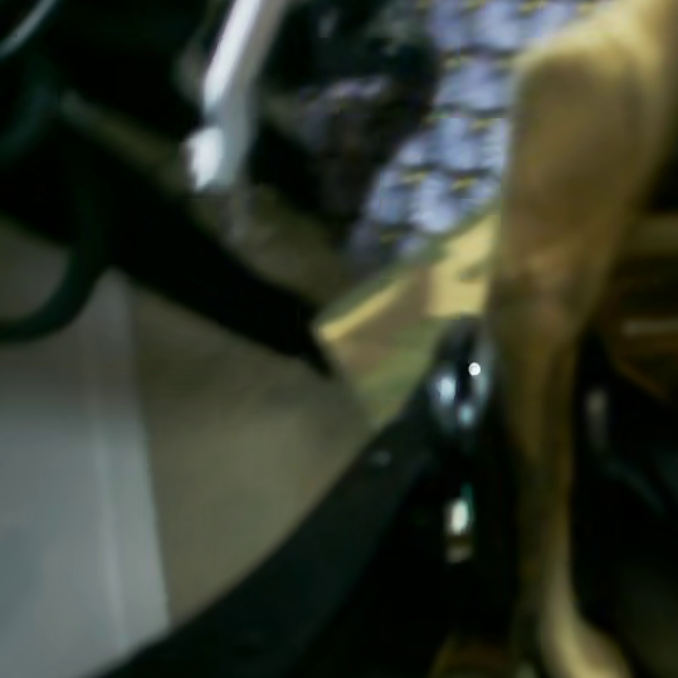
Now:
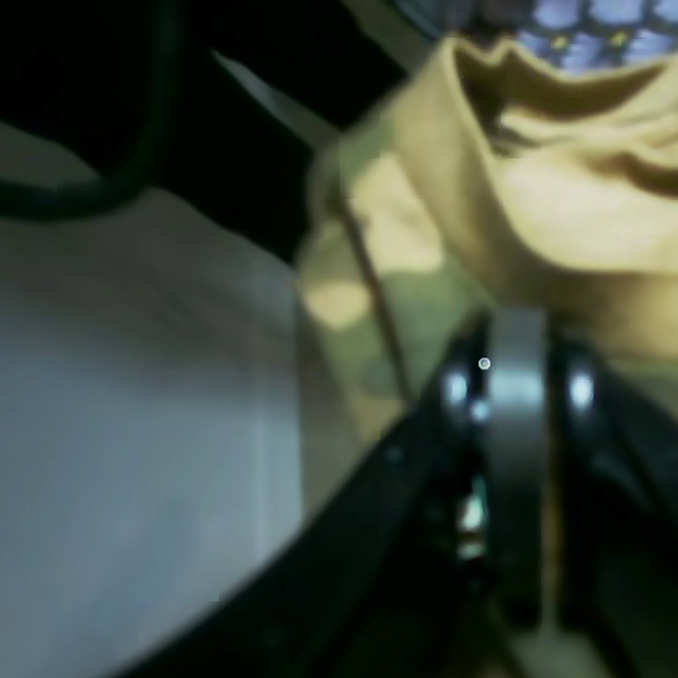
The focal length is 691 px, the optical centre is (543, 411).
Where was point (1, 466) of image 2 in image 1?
out of view
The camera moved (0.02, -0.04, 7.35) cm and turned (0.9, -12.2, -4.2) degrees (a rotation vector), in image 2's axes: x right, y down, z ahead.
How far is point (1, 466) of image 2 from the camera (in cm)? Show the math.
Match in image 1: out of view, so can't triangulate
Estimated depth: about 104.0 cm
